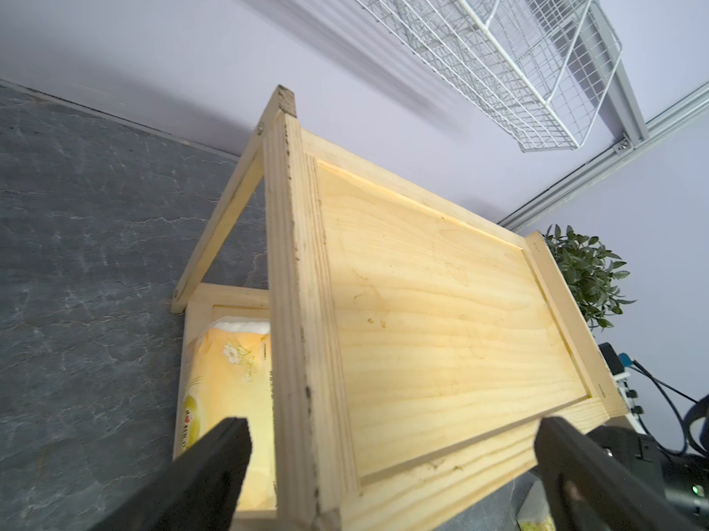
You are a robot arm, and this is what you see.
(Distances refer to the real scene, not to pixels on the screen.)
1. Length of the straight line joining the spot at 599,511 and the spot at 65,295? Roughly is fine. Tell me briefly.
Straight line: 342 mm.
2. Depth estimate for the spot at 576,277, please. Roughly is fine. Answer in a sentence.
It's about 467 mm away.
3. Could you check which is nearer to the camera, the spot at 293,447 or the spot at 65,295? Answer in a sentence.
The spot at 293,447 is nearer.
4. So is the spot at 178,494 further from the camera than 97 mm, would you say? (Y/N)
N
5. Do you think the spot at 320,168 or the spot at 599,511 is closer to the camera? Answer in a sentence.
The spot at 599,511 is closest.
6. Can you tell how far the spot at 44,452 is from the camera? Roughly is fine. Answer in a sentence.
It's 221 mm away.
